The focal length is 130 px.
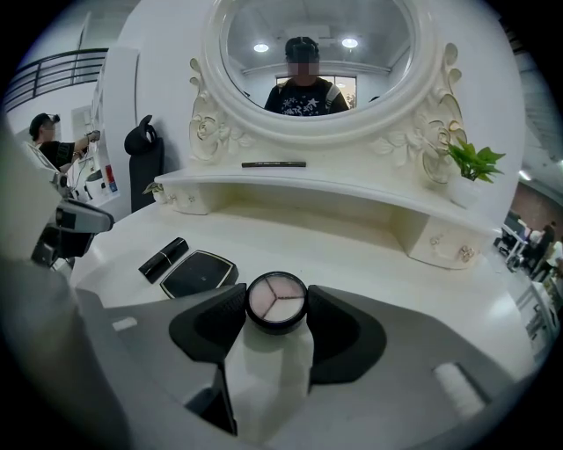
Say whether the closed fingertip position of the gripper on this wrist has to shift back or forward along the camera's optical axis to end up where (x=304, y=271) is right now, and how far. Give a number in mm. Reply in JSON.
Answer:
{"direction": "forward", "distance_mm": 44}

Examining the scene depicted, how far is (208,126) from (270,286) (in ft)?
1.196

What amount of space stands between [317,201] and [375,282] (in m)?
0.187

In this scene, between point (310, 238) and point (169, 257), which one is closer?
point (169, 257)

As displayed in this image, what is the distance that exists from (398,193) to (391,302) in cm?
12.3

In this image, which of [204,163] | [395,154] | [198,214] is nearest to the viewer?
[395,154]

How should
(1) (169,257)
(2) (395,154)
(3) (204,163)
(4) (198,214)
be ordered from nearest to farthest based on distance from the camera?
(1) (169,257), (2) (395,154), (4) (198,214), (3) (204,163)

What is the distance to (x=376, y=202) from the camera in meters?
0.226

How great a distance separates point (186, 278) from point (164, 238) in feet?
0.491

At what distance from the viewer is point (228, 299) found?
0.071m

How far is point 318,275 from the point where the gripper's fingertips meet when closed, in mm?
65

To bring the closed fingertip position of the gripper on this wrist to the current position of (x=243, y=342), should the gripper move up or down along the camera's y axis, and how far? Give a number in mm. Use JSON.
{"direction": "down", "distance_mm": 46}

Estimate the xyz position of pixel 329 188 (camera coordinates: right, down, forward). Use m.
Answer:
(0.060, -0.040, 0.150)

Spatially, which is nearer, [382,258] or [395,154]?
[382,258]

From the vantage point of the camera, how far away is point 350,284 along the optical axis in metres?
0.131

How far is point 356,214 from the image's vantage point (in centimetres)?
25.2

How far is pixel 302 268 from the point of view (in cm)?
15.4

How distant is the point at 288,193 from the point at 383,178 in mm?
193

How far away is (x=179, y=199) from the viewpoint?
0.853ft

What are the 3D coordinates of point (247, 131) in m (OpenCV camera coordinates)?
(-0.070, -0.200, 0.255)

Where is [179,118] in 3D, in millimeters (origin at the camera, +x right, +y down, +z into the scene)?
(-408, -428, 384)

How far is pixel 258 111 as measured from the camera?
21.7 centimetres

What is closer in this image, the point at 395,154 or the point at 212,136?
the point at 395,154

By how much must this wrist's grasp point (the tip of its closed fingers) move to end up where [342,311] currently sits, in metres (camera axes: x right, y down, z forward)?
(0.040, -0.007, -0.049)

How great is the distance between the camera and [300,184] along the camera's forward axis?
0.535 ft

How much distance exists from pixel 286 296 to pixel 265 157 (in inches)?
10.78

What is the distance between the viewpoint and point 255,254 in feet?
0.576
